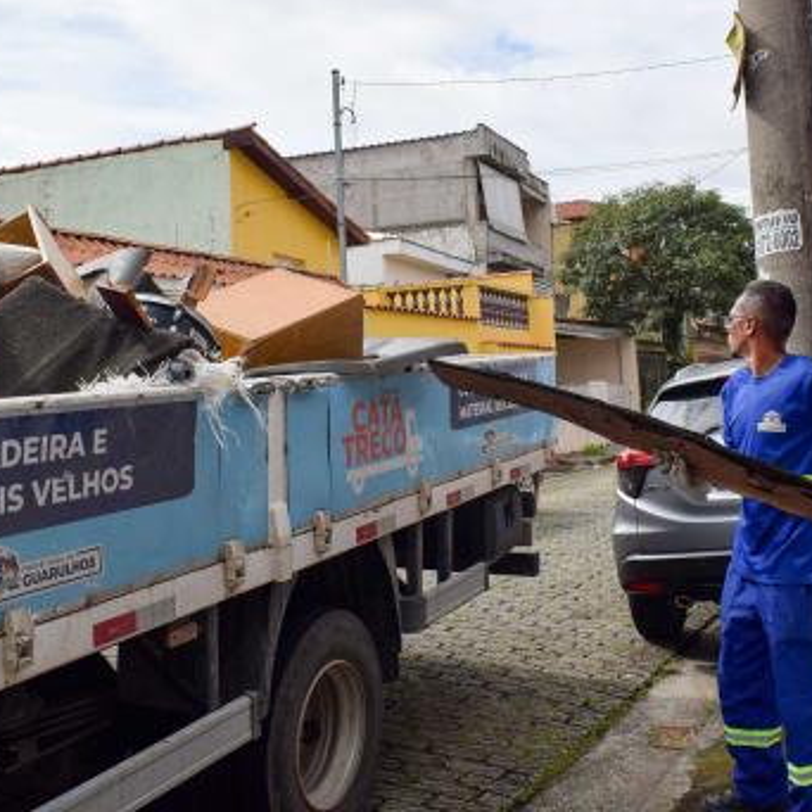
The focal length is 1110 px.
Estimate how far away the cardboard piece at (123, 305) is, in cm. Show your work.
Opposite edges: (105, 286), (146, 331)
Actual span ≈ 18.7 cm
Span in pixels = sqrt((146 - 105)^2 + (331 - 286)^2) = 61 px
Depth = focal length * actual span / span in pixels = 1110 * 18.7 / 61 = 340.3 cm
